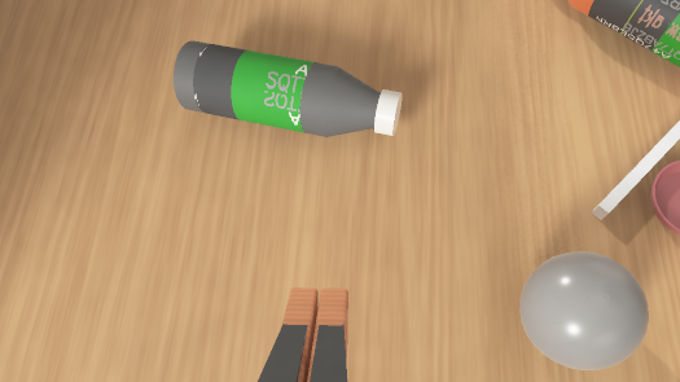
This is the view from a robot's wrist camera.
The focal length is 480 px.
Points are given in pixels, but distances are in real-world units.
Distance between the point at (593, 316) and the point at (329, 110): 20.2cm
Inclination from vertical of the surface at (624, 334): 52 degrees
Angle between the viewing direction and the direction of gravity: 26 degrees
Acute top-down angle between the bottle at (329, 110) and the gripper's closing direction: 14 degrees
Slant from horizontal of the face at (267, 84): 26 degrees
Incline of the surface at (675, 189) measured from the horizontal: 0 degrees
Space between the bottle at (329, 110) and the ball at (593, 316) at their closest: 13.1cm
